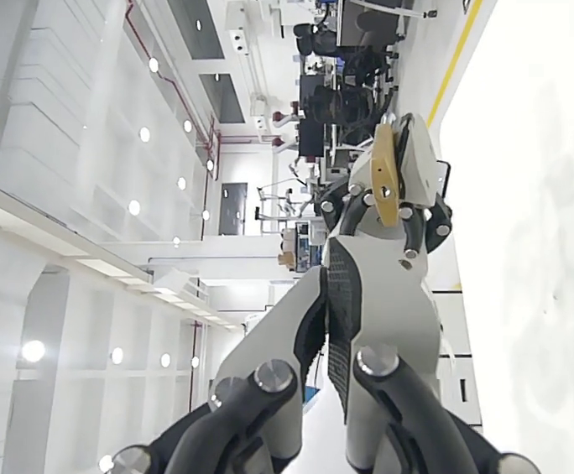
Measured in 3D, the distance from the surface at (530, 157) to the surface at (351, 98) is 172.3 inches.
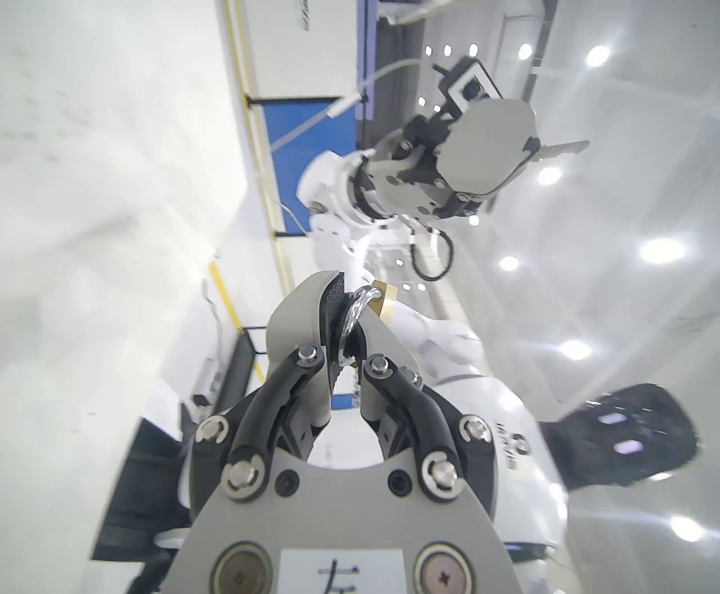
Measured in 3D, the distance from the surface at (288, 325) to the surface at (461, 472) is 3.1 inches.
